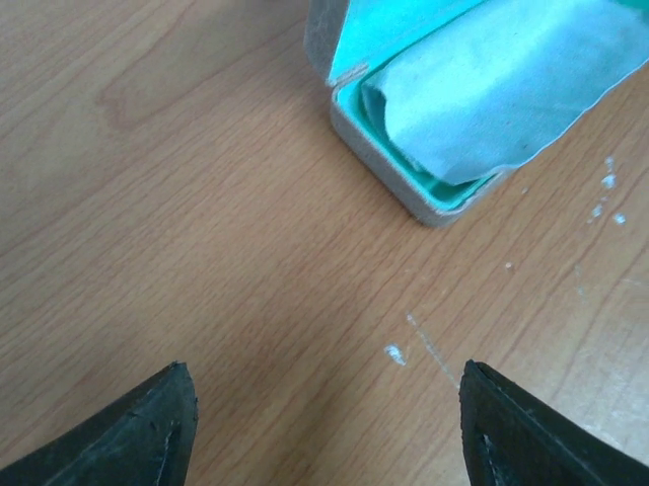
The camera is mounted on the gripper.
How far from the camera would you say the spot at pixel <43, 119> is, in millimetres?

153 millimeters from the camera.

What distance is the spot at pixel <101, 33> from the camera at, in millimetres?

The spot at pixel <101, 33> sits about 169 millimeters away.

Kindly provide the distance between the spot at pixel <92, 253> and the spot at pixel <133, 358>. In millimetres, please.

roughly 40 millimeters

Depth reading at the spot at pixel <92, 253>, in millimetres?

Close to 137 millimeters.

